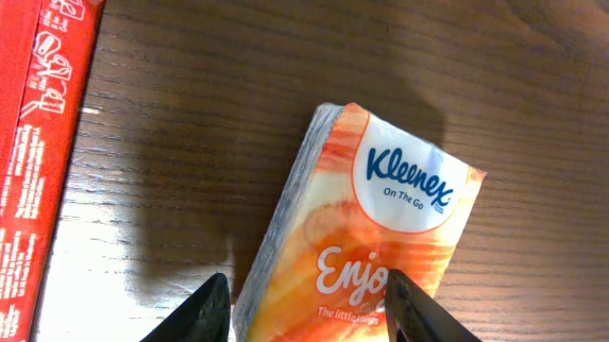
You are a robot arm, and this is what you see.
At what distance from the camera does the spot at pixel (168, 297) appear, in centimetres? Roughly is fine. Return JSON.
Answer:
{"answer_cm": 10}
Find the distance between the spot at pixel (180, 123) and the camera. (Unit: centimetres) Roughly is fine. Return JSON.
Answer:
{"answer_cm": 10}
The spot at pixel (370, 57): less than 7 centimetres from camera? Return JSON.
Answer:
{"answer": false}
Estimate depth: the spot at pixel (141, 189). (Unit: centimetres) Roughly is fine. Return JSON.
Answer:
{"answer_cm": 10}
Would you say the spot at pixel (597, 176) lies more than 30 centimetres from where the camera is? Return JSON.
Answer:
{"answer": false}
